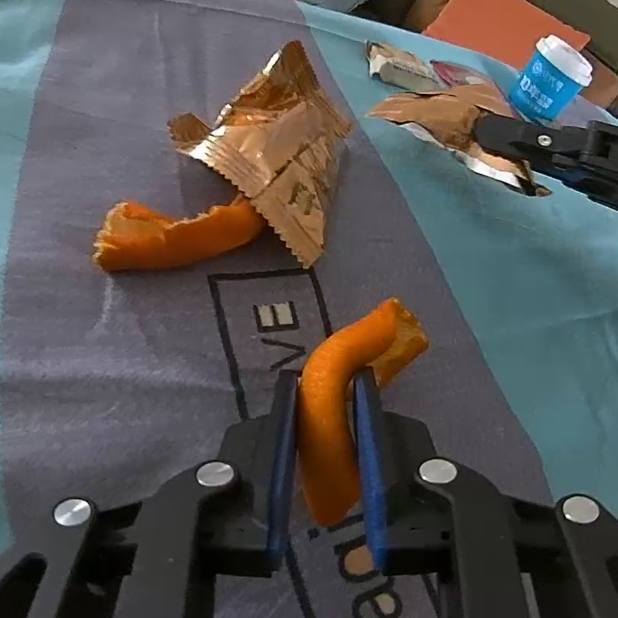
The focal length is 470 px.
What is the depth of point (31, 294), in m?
0.112
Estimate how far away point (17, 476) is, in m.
0.082
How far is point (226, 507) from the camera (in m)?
0.071
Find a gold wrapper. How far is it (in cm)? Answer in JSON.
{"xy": [276, 142], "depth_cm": 16.5}
